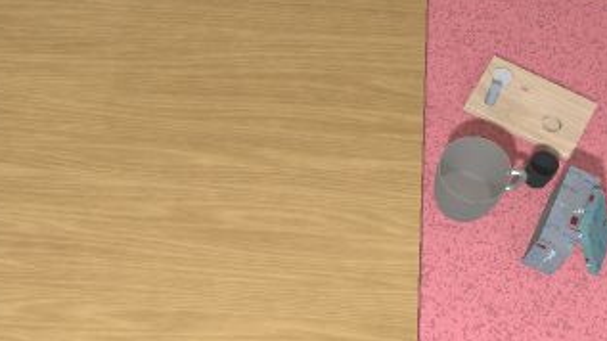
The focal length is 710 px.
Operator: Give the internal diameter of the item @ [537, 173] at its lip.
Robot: About 3.9 cm
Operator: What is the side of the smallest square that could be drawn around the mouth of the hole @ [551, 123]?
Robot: About 3.0 cm
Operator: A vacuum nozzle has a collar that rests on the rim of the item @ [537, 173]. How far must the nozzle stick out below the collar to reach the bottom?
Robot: About 4.2 cm
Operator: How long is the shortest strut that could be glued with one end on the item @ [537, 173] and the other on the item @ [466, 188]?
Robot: About 1.9 cm
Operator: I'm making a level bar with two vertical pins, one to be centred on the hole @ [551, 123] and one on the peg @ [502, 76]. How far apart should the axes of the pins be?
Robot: About 10.3 cm
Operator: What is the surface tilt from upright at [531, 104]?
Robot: About 90 degrees
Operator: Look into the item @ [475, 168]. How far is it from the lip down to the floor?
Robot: About 8.7 cm
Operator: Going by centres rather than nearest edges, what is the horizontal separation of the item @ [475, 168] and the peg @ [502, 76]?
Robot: About 20.6 cm
